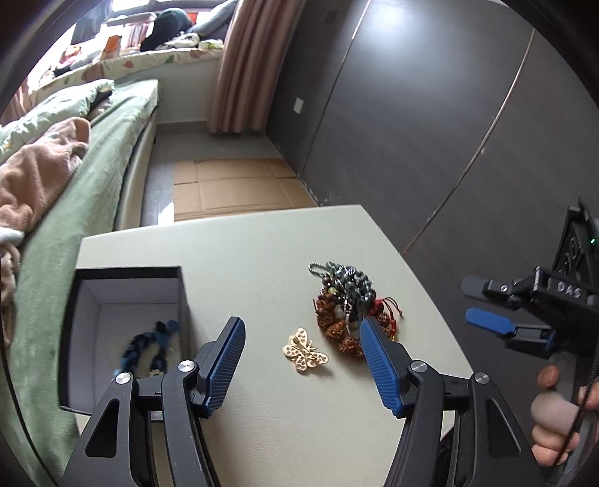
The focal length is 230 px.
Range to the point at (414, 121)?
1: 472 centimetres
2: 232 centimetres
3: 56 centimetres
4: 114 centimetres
3
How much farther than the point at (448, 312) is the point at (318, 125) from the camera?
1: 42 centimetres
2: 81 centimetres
1
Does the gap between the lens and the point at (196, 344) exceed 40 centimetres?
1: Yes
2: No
2
